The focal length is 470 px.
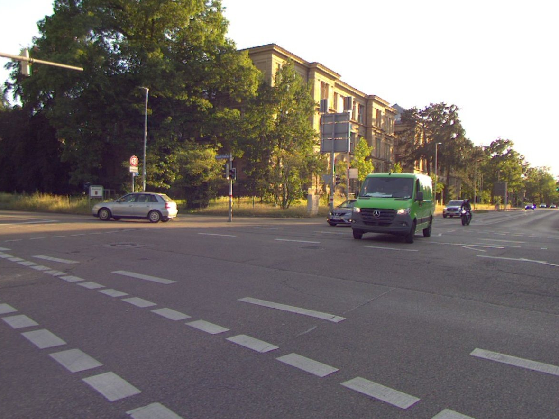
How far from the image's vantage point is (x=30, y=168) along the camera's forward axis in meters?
48.0

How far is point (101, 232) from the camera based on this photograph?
14077 millimetres

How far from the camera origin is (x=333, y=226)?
21382mm

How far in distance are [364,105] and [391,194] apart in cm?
5885

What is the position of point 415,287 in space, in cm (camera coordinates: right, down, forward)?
(215, 120, 779)

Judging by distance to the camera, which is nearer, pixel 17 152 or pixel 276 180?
pixel 276 180

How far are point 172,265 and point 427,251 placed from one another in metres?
6.90

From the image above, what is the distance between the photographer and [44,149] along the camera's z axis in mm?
50046

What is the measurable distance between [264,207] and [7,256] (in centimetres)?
2367

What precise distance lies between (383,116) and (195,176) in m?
56.2

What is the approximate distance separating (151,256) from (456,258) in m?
7.04

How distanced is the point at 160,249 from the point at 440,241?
9024mm

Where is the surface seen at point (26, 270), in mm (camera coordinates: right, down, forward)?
(-4345, 1018, 7646)

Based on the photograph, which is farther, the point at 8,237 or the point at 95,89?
the point at 95,89

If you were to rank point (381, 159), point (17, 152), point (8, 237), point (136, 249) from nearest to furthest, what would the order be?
point (136, 249), point (8, 237), point (17, 152), point (381, 159)

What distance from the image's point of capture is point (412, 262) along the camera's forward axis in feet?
34.0

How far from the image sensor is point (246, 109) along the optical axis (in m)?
40.1

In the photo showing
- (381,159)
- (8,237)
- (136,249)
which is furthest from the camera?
(381,159)

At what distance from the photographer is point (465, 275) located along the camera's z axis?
30.0 feet

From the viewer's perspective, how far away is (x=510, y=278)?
8983mm

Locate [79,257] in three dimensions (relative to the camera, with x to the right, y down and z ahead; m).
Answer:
(-4.11, 0.95, 9.29)

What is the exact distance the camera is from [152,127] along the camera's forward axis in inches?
1584

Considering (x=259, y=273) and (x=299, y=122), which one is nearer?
(x=259, y=273)
